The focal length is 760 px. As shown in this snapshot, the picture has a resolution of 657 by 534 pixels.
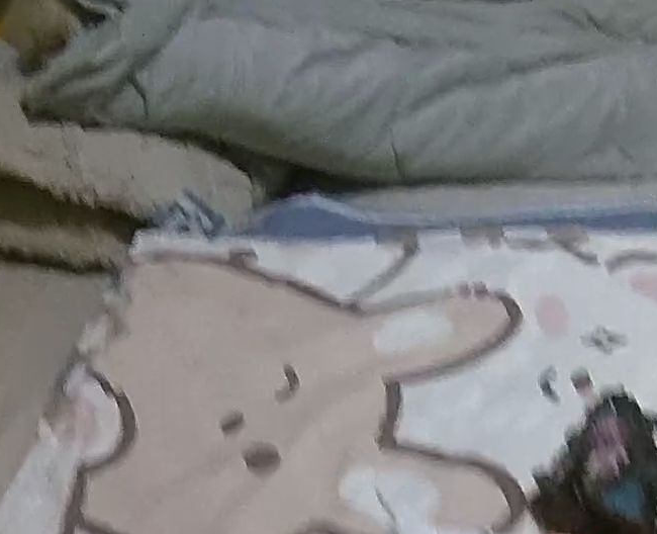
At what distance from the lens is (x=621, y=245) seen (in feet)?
2.247

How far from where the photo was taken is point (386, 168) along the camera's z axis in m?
0.872

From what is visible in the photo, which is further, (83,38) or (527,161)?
(527,161)

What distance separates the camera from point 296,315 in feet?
2.150

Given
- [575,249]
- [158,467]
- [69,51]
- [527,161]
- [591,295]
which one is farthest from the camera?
[527,161]

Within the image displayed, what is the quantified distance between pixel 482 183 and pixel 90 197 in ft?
1.456

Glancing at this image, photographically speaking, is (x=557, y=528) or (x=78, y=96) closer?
(x=557, y=528)

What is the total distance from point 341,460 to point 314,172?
0.496m

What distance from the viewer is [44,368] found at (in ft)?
2.133

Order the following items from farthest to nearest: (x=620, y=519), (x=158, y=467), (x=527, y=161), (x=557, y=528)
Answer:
(x=527, y=161)
(x=158, y=467)
(x=557, y=528)
(x=620, y=519)

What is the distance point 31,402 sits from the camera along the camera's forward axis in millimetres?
610

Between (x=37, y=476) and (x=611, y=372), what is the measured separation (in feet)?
1.409

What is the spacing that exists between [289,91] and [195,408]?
0.398 m

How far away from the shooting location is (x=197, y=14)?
33.04 inches

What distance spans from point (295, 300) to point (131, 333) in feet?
0.482

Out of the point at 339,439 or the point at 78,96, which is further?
the point at 78,96

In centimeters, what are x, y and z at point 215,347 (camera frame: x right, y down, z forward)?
(-9.4, 6.6, 62.2)

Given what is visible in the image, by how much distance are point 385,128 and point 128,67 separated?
29.5cm

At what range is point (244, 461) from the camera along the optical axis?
0.511m

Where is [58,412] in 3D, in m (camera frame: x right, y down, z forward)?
(-0.207, 0.106, 0.541)

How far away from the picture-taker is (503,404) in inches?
20.87

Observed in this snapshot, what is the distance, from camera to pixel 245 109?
0.815m

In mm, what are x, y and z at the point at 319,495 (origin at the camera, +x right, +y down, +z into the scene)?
(-6, 148, 476)
